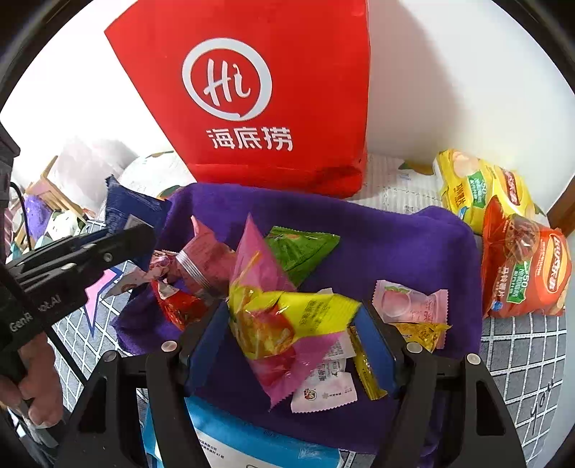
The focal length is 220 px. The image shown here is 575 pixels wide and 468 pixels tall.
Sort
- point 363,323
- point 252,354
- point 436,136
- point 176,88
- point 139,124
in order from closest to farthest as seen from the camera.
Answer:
point 363,323
point 252,354
point 176,88
point 436,136
point 139,124

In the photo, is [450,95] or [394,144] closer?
[450,95]

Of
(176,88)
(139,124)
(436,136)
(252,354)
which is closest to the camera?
(252,354)

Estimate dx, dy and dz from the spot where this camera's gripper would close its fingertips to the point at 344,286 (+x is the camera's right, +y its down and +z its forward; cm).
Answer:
(4.8, 0.1, 7.0)

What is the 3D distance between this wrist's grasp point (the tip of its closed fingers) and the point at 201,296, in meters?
0.10

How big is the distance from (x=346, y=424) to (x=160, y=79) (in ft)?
1.14

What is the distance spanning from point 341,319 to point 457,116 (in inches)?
11.77

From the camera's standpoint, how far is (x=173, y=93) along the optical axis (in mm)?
152

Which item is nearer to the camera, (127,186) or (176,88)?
(176,88)

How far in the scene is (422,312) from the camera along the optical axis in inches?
6.25

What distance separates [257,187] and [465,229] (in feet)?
0.72

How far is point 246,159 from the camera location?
0.22m

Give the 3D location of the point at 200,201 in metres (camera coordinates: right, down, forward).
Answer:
(-0.112, -0.054, 0.251)

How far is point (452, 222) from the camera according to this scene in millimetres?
176

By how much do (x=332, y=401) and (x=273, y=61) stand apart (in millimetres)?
258

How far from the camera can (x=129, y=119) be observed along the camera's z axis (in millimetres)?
312

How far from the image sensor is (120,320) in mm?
174

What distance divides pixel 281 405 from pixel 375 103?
34.7 centimetres

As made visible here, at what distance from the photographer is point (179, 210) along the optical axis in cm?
24.5

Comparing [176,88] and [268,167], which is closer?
[176,88]

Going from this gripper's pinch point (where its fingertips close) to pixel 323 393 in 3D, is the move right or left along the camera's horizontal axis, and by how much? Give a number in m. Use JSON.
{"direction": "right", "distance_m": 0.024}

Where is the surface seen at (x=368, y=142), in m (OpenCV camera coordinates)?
(0.111, -0.148, 0.282)

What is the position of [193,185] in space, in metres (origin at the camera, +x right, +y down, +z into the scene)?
(-0.124, -0.075, 0.253)

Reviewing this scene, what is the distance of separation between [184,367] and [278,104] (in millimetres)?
181

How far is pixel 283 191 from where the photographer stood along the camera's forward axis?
0.734 feet

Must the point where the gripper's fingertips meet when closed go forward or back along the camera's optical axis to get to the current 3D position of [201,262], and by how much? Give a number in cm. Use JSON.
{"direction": "forward", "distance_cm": 5.2}

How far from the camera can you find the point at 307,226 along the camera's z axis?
0.22m
